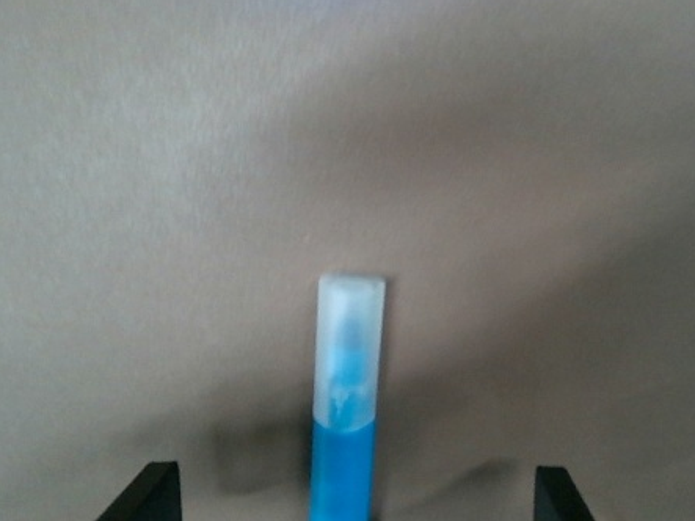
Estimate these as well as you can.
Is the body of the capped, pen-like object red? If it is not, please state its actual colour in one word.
Blue
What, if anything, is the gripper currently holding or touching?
Nothing visible
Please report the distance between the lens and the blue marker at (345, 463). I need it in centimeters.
approximately 15 cm
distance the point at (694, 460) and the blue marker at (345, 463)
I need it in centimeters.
approximately 9 cm
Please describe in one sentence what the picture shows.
The picture shows a blue marker with a translucent cap lying on a plain greyish-beige surface, with two dark gripper fingers visible at the lower edge.
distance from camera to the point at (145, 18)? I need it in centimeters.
approximately 14 cm
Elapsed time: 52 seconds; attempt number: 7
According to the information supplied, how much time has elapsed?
52 seconds
